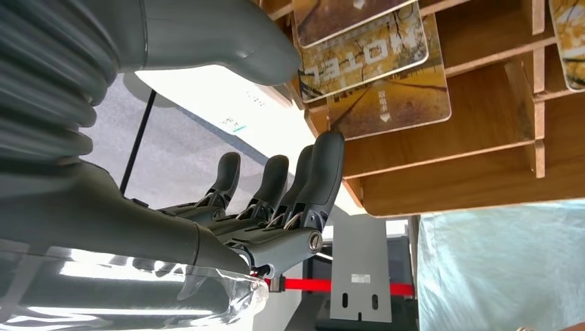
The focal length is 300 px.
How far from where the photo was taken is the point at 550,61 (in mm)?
124

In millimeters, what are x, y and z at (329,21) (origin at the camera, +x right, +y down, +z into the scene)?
(15, -58, 116)

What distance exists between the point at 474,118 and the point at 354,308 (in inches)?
38.15

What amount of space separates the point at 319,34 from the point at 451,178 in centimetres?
12.0

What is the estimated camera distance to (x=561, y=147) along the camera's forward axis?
15.6cm

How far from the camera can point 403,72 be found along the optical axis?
0.135m

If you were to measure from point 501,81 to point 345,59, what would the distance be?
0.093 m

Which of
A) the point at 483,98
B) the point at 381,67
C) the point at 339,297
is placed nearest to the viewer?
the point at 381,67

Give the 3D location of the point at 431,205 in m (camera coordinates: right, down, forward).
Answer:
(0.084, 0.022, 0.179)

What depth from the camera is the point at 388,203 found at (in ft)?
0.633

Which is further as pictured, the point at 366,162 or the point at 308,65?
the point at 366,162

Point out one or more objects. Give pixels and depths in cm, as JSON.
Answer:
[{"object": "key card", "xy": [372, 49], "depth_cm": 12.2}]

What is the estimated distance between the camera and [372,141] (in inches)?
7.23

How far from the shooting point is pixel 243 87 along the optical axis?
252 millimetres

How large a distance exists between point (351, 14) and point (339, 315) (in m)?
1.038

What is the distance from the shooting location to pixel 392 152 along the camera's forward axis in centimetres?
17.5

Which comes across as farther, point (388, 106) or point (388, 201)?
point (388, 201)

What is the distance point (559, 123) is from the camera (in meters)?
0.161
